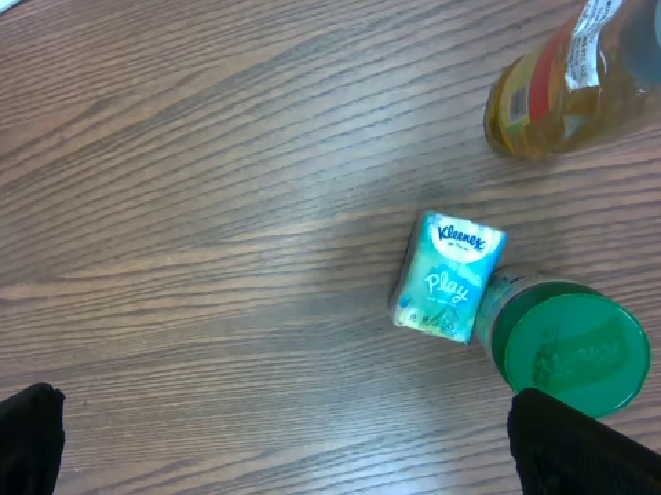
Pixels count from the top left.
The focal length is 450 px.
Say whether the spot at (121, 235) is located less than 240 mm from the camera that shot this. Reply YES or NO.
NO
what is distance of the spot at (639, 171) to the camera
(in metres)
0.285 m
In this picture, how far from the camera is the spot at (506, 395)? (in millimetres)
311 mm
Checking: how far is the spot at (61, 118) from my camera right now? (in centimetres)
31.6 cm
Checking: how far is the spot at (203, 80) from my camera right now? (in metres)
0.302 m
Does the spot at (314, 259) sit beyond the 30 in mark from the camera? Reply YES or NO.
NO
